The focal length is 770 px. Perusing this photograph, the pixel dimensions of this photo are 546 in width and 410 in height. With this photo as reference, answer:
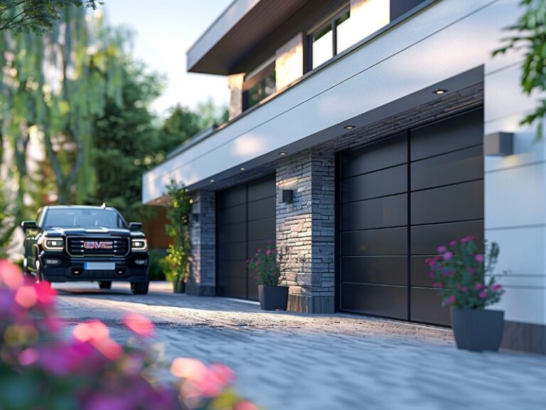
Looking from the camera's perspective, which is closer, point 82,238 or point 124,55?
point 82,238

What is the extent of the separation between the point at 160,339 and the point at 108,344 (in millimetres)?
6020

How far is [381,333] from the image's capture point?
31.1 ft

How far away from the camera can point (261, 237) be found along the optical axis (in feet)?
53.0

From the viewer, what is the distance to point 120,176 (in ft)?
119

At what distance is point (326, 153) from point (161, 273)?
1683cm

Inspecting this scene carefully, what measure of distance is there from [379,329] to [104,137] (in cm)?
2909

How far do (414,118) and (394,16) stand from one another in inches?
78.9

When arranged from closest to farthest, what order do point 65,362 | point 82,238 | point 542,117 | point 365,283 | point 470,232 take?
point 65,362 < point 542,117 < point 470,232 < point 365,283 < point 82,238

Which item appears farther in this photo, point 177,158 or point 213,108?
point 213,108

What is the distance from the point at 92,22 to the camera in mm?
29984

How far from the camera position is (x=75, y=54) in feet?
95.7

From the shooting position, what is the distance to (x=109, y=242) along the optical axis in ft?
52.0

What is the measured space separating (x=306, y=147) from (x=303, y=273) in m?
2.14

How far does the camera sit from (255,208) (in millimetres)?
16578

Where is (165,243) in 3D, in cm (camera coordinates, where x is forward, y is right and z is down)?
(3572, -497, 176)

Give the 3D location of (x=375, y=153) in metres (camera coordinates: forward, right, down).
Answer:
(12.01, 1.58, -0.80)

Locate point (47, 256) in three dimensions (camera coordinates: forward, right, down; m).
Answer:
(15.32, -4.46, 1.02)

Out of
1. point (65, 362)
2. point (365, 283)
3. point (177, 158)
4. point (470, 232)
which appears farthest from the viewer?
point (177, 158)

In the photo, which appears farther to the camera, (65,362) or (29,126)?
(29,126)

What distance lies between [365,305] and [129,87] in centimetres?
2752

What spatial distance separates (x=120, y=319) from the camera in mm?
10883

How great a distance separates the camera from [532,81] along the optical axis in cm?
568
